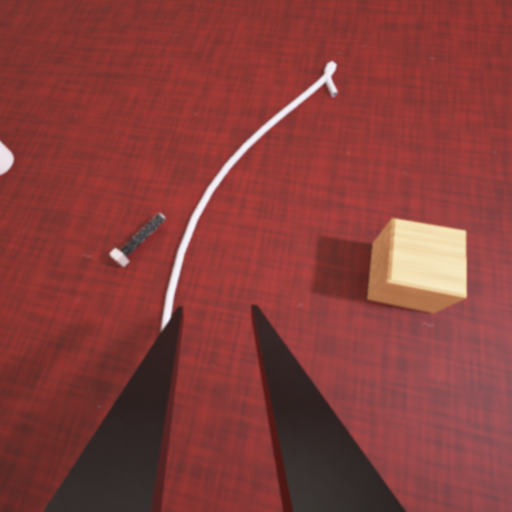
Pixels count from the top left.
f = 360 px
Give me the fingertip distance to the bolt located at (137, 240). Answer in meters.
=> 0.074 meters
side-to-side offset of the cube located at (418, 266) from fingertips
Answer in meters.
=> right by 0.080 meters
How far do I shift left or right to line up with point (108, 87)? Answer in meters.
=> left by 0.068 meters
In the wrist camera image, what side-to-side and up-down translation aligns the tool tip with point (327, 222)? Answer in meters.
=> right by 0.057 meters, up by 0.010 meters
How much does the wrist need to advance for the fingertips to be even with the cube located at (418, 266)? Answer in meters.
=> 0.020 meters
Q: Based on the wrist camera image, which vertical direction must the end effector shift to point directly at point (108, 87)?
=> up
